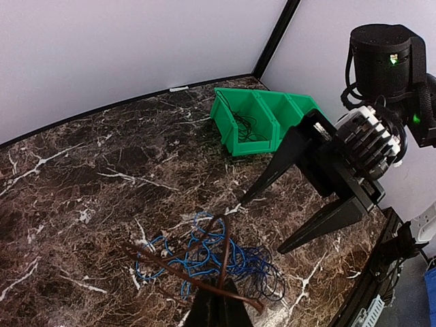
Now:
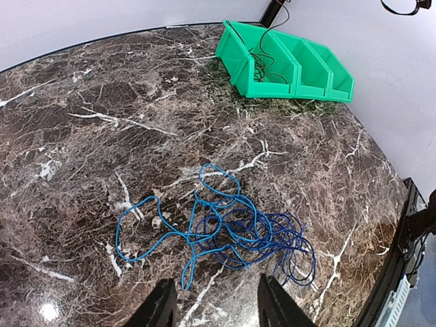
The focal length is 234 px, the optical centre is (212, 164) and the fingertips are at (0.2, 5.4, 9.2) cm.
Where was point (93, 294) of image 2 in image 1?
[120, 301]
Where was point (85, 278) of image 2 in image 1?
[114, 291]
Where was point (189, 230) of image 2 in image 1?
[186, 259]
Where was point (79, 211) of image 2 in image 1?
[110, 245]
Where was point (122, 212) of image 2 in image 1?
[140, 246]
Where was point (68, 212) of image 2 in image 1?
[102, 246]
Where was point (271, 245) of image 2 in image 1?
[247, 270]
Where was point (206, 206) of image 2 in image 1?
[199, 242]
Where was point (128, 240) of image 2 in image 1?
[144, 265]
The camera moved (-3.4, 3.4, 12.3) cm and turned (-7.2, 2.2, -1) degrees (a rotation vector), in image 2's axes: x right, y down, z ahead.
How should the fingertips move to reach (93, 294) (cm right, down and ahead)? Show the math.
Match in image 1: (120, 301)
Lens distortion: too large to triangulate
Depth by eye ≈ 20.4 cm
Right of the camera ≈ -12.9 cm
Down from the camera ≈ 14.1 cm
From the fingertips = (right, down, depth) − fingertips = (-12.9, 14.1, 20.4) − (0.2, 5.4, 9.2) = (-13.1, 8.7, 11.2) cm
Is that point where the fingertips would close? no
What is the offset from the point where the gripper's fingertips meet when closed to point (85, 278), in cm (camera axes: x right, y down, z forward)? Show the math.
Match in image 1: (114, 291)
Lens distortion: too large to triangulate
Depth by eye ≈ 20.9 cm
Right of the camera ≈ -13.9 cm
Down from the camera ≈ 12.5 cm
From the fingertips = (right, down, depth) − fingertips = (-13.9, 12.5, 20.9) − (0.2, 5.4, 9.2) = (-14.1, 7.1, 11.7) cm
Is that point where the fingertips would close? no
